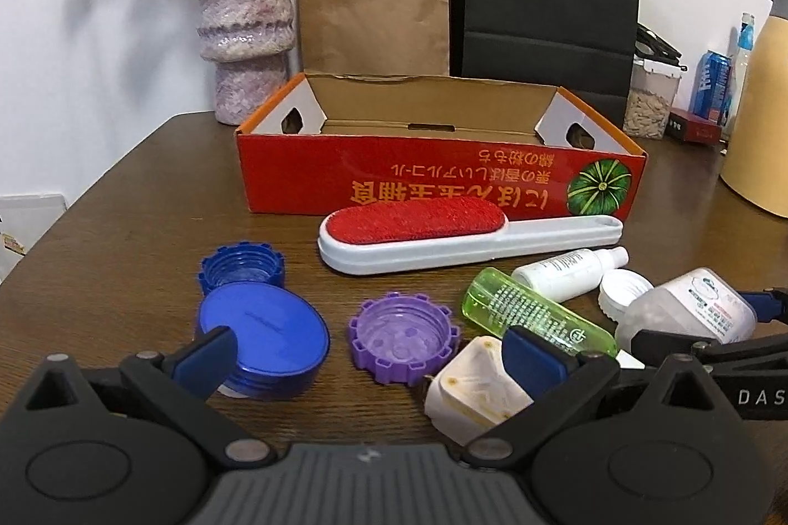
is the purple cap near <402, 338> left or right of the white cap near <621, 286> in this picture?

left

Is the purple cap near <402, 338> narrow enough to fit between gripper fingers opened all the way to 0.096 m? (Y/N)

Y

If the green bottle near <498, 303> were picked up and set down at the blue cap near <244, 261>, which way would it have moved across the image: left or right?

left

